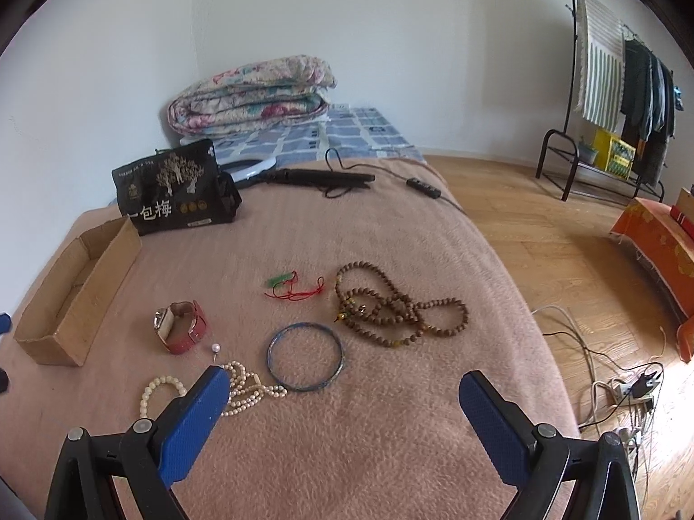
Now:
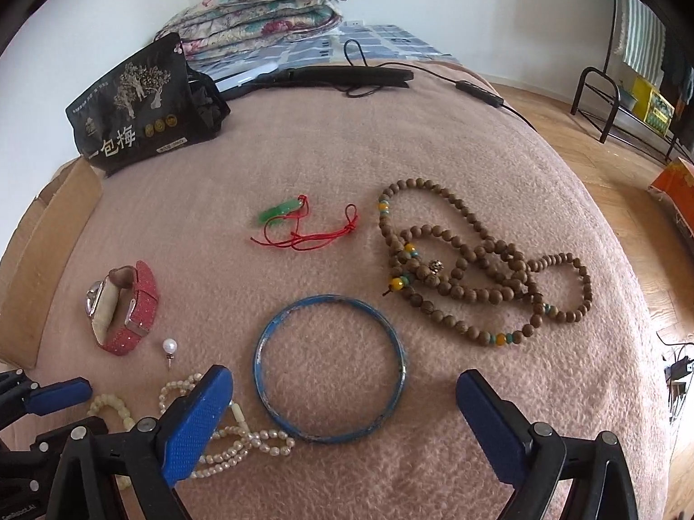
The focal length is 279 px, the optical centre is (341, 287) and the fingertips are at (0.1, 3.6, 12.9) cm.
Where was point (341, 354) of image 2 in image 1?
[312, 349]
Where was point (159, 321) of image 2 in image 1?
[207, 336]
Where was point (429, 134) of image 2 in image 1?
[375, 229]
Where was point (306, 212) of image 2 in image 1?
[296, 280]
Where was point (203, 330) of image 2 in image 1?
[237, 340]
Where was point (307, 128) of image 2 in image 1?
[297, 223]
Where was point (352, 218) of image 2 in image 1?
[321, 284]
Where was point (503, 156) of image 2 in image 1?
[423, 240]
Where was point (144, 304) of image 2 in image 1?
[200, 325]
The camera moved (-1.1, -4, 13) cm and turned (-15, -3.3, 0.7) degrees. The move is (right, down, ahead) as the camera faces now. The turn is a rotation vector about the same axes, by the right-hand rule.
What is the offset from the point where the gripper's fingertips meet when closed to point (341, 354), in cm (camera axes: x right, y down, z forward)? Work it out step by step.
Match in image 1: (312, 349)
Lens distortion: small
Corrected for the turn = (312, 349) rotated by (15, 3.3, -0.7) degrees = (329, 275)
Disparity in y = 275 − 354 = -79 px
Pixels from centre = 275 − 287 = -12 px
Depth = (focal length × move down − pixels from centre × move ahead) / disparity = (279 × (-4) − (-12) × 13) / (-79) = (-1116 − (-156)) / (-79) = -960 / (-79) = 12.2 cm
Right of the camera = (x − centre x) × depth / focal length = (341 − 341) × 12.2 / 279 = 0.0 cm
Down from the camera = (y − centre y) × depth / focal length = (354 − 287) × 12.2 / 279 = 2.9 cm
From the fingertips = (right, down, depth) − fingertips = (0.0, 2.9, 12.2) − (0.1, 3.6, 12.9) = (-0.1, -0.7, -0.7) cm
Is that point where the fingertips would close? yes
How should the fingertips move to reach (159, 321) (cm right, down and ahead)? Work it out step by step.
Match in image 1: (207, 336)
Lens distortion: too large to triangulate
Estimated depth ≈ 14.3 cm
Right of the camera ≈ -11.1 cm
Down from the camera ≈ 2.1 cm
From the fingertips = (right, down, depth) − fingertips = (-11.1, 2.1, 14.3) − (0.1, 3.6, 12.9) = (-11.2, -1.5, 1.4) cm
Is that point where the fingertips would close? no
